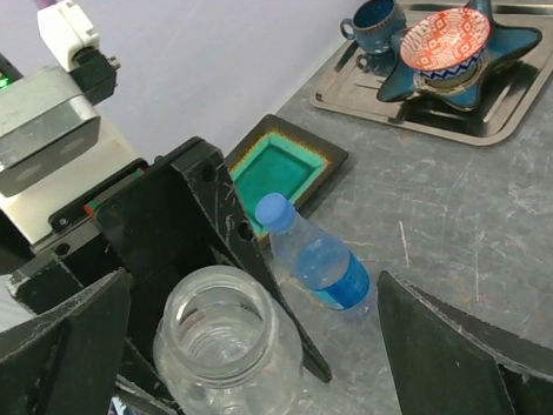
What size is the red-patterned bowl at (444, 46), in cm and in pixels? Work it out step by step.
Actual size ≈ 11.9 cm
Edges: (418, 72), (479, 12)
Size in the image = sqrt((479 - 418)^2 + (72 - 12)^2) = 86 px
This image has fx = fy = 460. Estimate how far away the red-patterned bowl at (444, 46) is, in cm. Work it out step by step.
Distance = focal length * actual size / size in the image = 460 * 11.9 / 86 = 63.7 cm
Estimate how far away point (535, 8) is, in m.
0.65
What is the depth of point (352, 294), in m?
0.50
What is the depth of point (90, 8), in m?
0.66
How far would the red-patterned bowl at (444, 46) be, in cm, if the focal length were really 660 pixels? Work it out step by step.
Distance = focal length * actual size / size in the image = 660 * 11.9 / 86 = 91.3 cm
